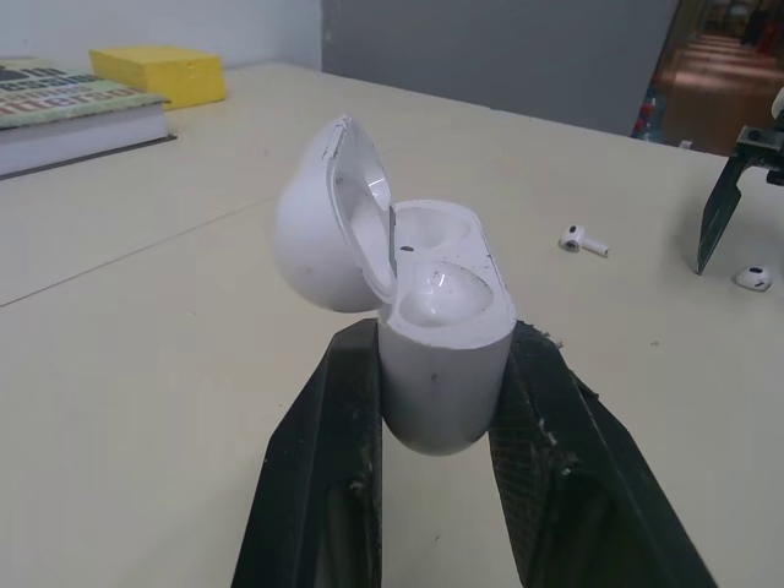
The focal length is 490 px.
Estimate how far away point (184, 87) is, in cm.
53.1
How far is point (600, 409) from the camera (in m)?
0.067
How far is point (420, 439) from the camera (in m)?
0.078
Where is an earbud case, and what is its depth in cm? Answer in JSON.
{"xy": [331, 245], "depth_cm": 6.8}
